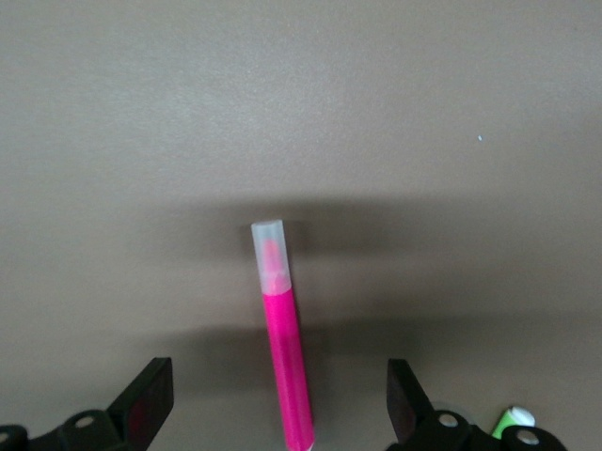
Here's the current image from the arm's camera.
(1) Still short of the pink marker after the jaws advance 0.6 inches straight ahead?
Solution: yep
